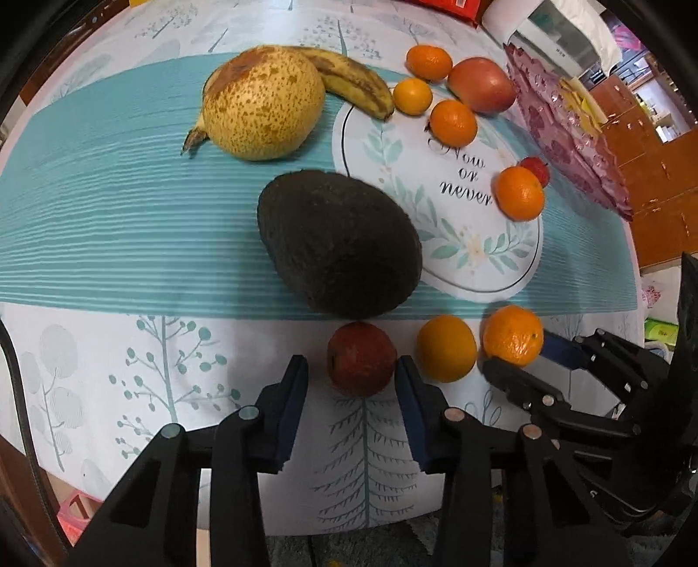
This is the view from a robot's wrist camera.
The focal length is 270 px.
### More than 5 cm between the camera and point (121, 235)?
yes

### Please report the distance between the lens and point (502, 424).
15.5 cm

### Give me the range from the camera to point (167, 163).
12.3 cm

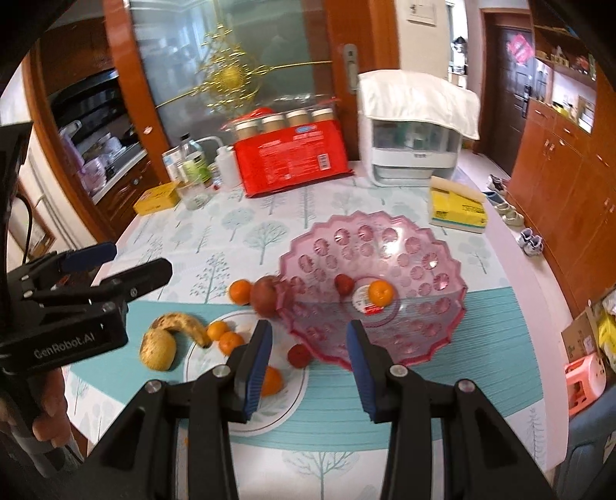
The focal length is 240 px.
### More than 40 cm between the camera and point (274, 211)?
yes

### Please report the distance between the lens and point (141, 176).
139.5 cm

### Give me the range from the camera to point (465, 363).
26.9 cm

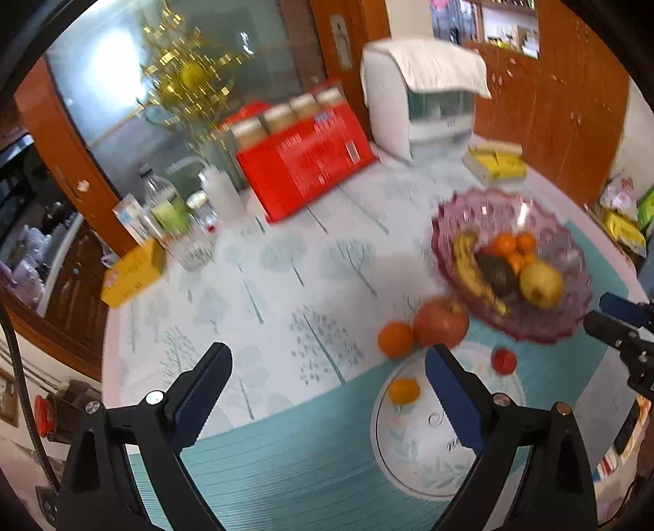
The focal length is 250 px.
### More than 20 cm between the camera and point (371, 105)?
yes

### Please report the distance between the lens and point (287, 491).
21.5 cm

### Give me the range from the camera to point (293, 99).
40.7 cm

